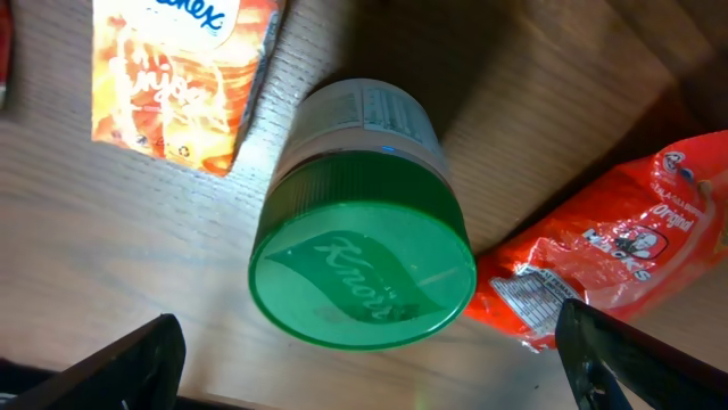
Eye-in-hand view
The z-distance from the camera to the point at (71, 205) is 20 centimeters.
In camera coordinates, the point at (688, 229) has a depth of 16 centimeters.
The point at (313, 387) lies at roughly 32 centimeters from the camera.
